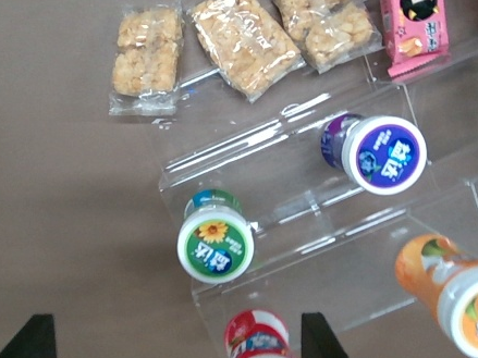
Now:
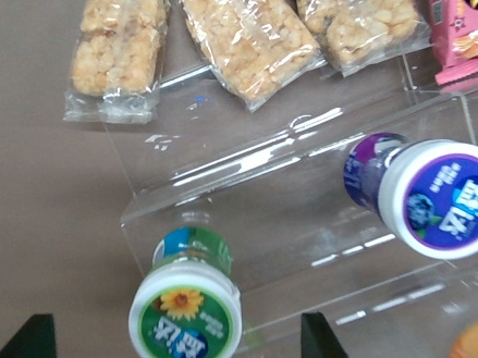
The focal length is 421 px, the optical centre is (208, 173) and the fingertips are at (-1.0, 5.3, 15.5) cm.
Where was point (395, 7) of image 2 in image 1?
[355, 20]
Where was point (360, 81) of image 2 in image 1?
[334, 75]
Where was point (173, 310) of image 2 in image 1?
[208, 237]
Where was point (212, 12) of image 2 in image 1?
[218, 28]
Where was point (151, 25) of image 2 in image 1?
[172, 40]
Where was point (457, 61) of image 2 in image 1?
[403, 59]
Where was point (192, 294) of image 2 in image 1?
[220, 225]
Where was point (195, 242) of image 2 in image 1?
[216, 197]
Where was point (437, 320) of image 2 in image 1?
[386, 241]
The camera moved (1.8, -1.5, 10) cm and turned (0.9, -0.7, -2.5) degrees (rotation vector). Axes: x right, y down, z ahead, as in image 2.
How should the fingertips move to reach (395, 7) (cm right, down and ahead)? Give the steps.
Same point in image 1: (355, 20)
Lens distortion: small
Without the rotation = (355, 20) rotated by (-0.9, 0.7, 2.5) degrees = (366, 33)
Shift in x = 366 - 395 = -29 px
Pixels from centre = 366 - 208 = 158 px
Depth = (focal length * move right - pixels from centre * move ahead) / shift = (421 * 1.8 - 158 * 10) / (-29) = (757.8 - 1580) / (-29) = -822.2 / (-29) = 28.4 cm
Right of the camera ~ 12.7 cm
Down from the camera ~ -11.3 cm
Offset = (right, down, depth) - fingertips = (12.7, -11.3, 28.4) - (-1.0, 5.3, 15.5) = (13.7, -16.6, 12.9) cm
Between the fingers? no
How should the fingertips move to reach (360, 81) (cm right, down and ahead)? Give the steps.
Same point in image 1: (334, 75)
Lens distortion: small
Without the rotation = (334, 75) rotated by (-0.9, 0.7, 2.5) degrees = (343, 87)
Shift in x = 343 - 360 = -17 px
Pixels from centre = 343 - 208 = 135 px
Depth = (focal length * move right - pixels from centre * move ahead) / shift = (421 * 1.8 - 135 * 10) / (-17) = (757.8 - 1350) / (-17) = -592.2 / (-17) = 34.8 cm
Right of the camera ~ 12.7 cm
Down from the camera ~ -7.7 cm
Offset = (right, down, depth) - fingertips = (12.7, -7.7, 34.8) - (-1.0, 5.3, 15.5) = (13.7, -13.0, 19.3) cm
Between the fingers? no
